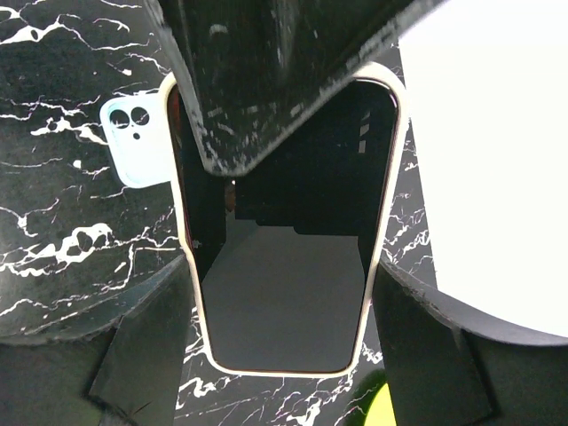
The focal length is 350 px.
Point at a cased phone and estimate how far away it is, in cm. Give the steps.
Position in the image: (280, 240)
Edge pixels: (179, 232), (387, 217)
Size in the image = √((387 - 179)² + (232 - 217)²) = 209 px
Actual size ≈ 7.5 cm
Distance from the camera = focal length · actual size / size in the image = 350 · 7.5 / 209 = 12.6 cm
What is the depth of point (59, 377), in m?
0.06
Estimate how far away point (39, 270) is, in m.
0.26
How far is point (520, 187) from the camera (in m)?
0.50
